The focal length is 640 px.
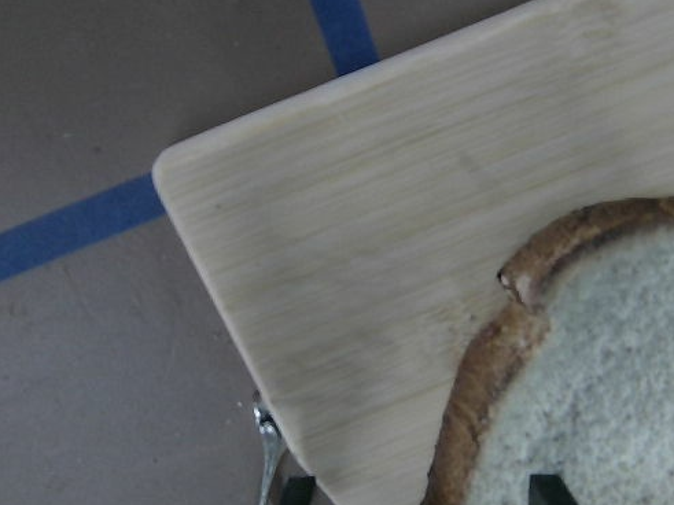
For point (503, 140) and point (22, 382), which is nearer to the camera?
point (503, 140)

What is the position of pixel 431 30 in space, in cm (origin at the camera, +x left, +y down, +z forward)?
(-2.1, -4.8, 14.0)

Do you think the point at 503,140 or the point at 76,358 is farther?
the point at 76,358

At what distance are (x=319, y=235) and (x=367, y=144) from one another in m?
0.022

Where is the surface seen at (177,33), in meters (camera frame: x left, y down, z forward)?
(0.033, -0.045, 0.136)

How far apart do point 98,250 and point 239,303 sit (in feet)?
0.117

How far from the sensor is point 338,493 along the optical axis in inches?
6.26

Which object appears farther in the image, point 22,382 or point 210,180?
point 22,382

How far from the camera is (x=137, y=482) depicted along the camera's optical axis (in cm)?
16.9

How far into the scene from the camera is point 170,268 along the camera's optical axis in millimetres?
151

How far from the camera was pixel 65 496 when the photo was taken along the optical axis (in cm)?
16.8

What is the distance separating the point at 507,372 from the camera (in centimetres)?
13.7

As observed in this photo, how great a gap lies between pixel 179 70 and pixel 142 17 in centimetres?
1.2

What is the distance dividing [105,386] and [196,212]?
0.184 feet

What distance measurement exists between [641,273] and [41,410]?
0.474 feet

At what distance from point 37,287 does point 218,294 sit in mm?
44

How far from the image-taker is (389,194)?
13.6cm

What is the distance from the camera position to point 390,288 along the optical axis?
14.3 centimetres

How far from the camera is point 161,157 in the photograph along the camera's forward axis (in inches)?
5.28

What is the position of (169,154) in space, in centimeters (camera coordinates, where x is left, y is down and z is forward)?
(3.4, -2.0, 13.4)

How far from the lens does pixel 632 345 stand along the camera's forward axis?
0.459 ft
